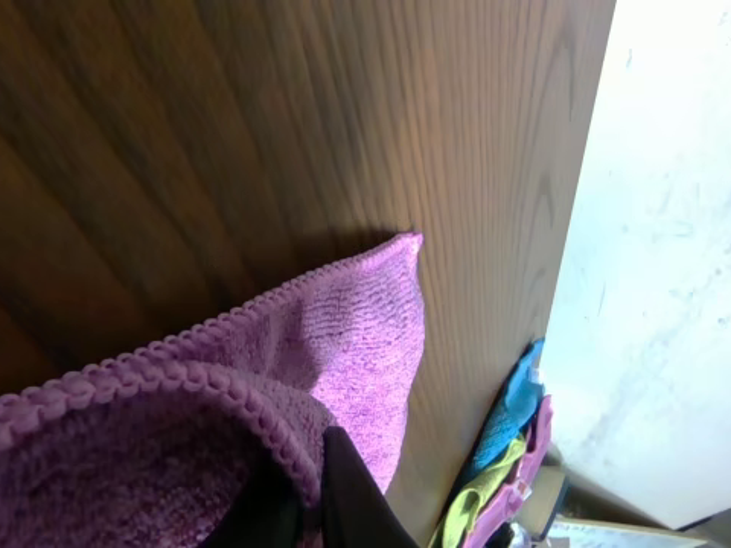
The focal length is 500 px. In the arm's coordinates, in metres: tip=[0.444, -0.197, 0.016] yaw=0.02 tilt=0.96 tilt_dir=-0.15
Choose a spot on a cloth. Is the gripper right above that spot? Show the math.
Cloth: pixel (341, 326)
Where the gripper would land: (208, 391)
Gap right in the picture ≈ 0.039 m
Gap up in the picture ≈ -0.003 m
Picture right, in the arm's axes = (cos(yaw), sin(yaw)) = (cos(0.02), sin(0.02)) = (1.000, 0.020)
Picture up, in the arm's axes = (-sin(yaw), cos(yaw)) = (-0.020, 1.000)
Move = gap right × picture right + gap up × picture up = 0.039 × (1.000, 0.020) + (-0.003) × (-0.020, 1.000) = (0.039, -0.002) m
Goal = tip + move = (0.444, -0.197) + (0.039, -0.002) = (0.483, -0.199) m
Distance to move = √(0.039² + (-0.002)²) = 0.039 m
Lined up (within 0.02 m)? 0.039 ≥ 0.02, so no
